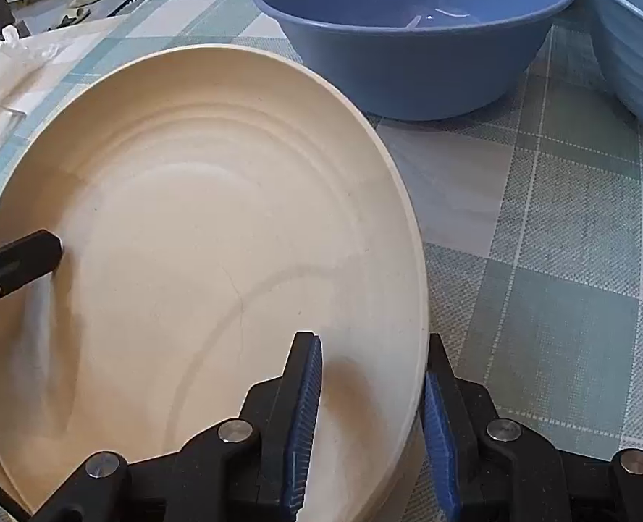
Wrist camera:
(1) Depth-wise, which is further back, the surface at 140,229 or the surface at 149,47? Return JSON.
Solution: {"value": "surface at 149,47"}
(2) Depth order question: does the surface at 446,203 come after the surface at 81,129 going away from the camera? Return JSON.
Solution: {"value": true}
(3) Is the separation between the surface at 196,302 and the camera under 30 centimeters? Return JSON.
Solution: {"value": true}
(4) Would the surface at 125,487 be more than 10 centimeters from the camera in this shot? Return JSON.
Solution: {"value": false}
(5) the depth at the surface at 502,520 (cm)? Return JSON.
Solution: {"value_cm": 6}
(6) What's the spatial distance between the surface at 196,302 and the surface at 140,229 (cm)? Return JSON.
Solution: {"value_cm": 4}
